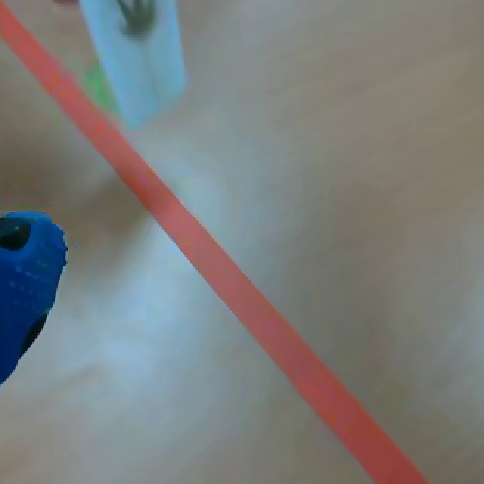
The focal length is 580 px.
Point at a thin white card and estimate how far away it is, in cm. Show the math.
Position in the image: (130, 19)
Opposite edges: (92, 39), (177, 18)
Apparent size = sqrt((177 - 92)**2 + (39 - 18)**2) = 88 px
True size ~ 4.1 cm
Distance = focal length * true size / apparent size = 580 * 4.1 / 88 = 27.0 cm
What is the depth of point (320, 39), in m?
0.440
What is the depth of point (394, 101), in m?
0.412
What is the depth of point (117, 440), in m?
0.251
